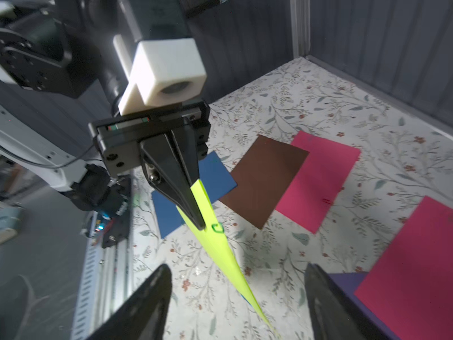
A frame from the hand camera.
Operator: How far does the hand have to reach forward to get level with the pink sheet located at 440,287?
[A] 3.2 centimeters
[B] 1.8 centimeters
[C] 5.8 centimeters
[D] 10.4 centimeters
Robot: [D]
Operator: How far in front of the end effector tip, along its axis, is the dark green paperclip located at 213,225?
[A] 3.1 centimeters
[B] 2.1 centimeters
[C] 1.4 centimeters
[D] 4.6 centimeters
Robot: [D]
Operator: Would the tool's pointing direction hit within 1.2 centimeters of the dark green paperclip located at 213,225?
[A] Yes
[B] No
Robot: [B]
Operator: The pink sheet located at 440,287: left or right of the hand?
[A] left
[B] right
Robot: [B]
Operator: In the gripper's camera frame: up or down to point at the pink sheet located at 440,287?
[A] down
[B] up
Robot: [A]
